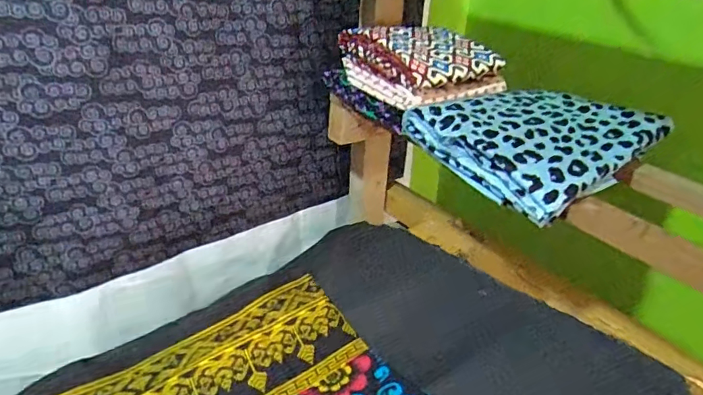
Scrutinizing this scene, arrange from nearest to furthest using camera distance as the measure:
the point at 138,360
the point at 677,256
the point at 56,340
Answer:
the point at 677,256
the point at 138,360
the point at 56,340

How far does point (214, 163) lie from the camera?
29.02 inches

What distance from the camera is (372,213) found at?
2.965ft

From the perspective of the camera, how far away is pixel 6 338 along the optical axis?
0.69 m

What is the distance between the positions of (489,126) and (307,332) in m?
0.32

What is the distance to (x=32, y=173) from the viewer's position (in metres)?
0.59

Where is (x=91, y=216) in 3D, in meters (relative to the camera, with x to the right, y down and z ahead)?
(-0.343, 0.024, 0.649)

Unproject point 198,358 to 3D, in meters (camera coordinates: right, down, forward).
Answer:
(-0.166, 0.175, 0.535)

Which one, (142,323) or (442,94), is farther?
(142,323)

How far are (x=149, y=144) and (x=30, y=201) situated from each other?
0.506 feet

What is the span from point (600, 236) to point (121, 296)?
656 mm

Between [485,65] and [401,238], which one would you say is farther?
[401,238]

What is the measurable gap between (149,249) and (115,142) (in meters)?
0.17

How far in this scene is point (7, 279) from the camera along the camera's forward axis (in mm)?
622

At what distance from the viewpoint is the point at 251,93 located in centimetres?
73.5

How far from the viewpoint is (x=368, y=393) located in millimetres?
540

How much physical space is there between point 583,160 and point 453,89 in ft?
0.62

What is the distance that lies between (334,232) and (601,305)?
42.7 centimetres

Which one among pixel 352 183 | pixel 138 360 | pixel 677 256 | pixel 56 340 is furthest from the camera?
pixel 352 183

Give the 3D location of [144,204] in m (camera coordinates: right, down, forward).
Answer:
(-0.290, 0.010, 0.688)

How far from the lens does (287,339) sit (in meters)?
0.58

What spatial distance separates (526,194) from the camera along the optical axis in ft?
1.56

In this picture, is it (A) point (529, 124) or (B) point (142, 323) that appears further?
(B) point (142, 323)
